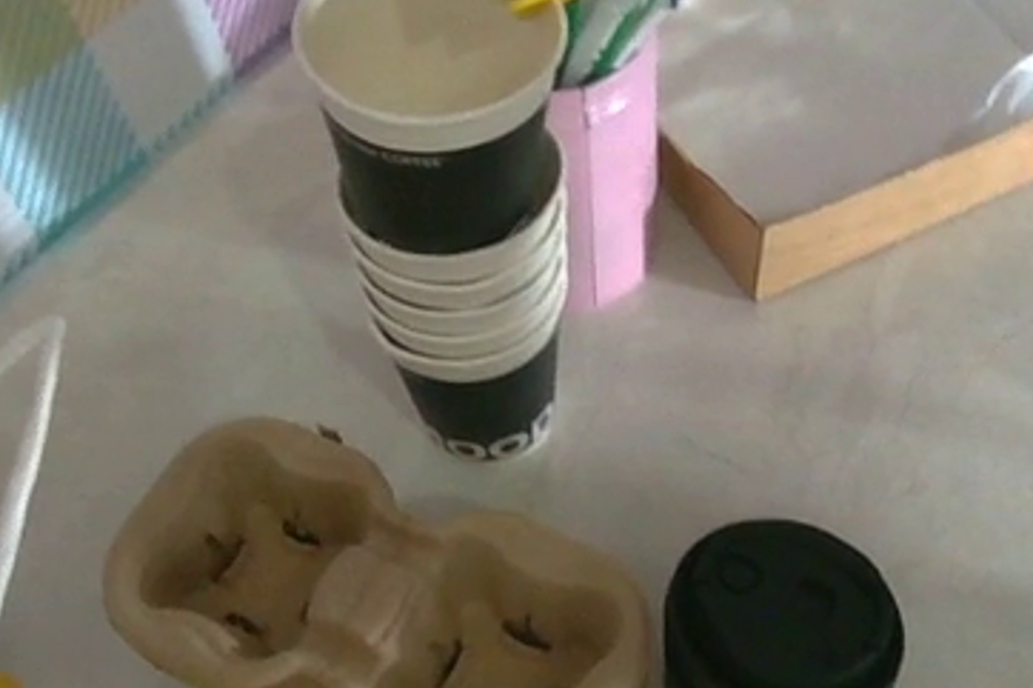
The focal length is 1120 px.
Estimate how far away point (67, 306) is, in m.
0.635
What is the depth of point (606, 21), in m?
0.459
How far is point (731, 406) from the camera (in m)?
0.560
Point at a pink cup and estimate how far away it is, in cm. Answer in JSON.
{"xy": [603, 121], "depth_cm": 50.1}
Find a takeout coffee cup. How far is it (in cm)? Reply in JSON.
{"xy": [432, 75], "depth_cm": 36.5}
